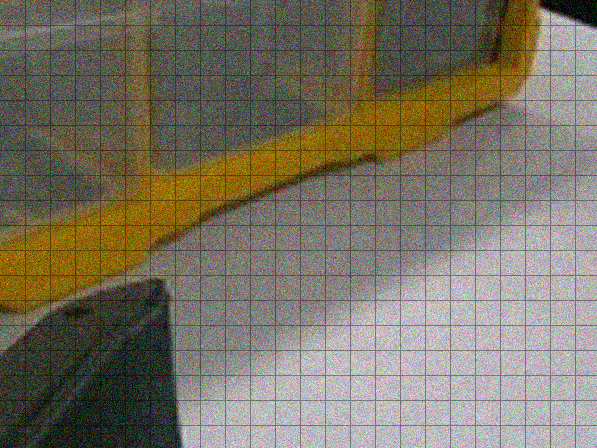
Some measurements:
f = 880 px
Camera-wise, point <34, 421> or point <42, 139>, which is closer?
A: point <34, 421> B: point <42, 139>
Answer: A
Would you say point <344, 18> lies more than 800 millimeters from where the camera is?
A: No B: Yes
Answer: A
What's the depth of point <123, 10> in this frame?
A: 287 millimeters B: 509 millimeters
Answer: A
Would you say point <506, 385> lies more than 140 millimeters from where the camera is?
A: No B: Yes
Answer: B
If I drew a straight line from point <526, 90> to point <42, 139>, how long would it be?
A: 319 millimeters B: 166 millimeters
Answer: A
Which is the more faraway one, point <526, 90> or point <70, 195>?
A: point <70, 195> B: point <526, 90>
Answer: B
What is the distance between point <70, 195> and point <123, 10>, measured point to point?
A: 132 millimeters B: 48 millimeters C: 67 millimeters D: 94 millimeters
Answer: C
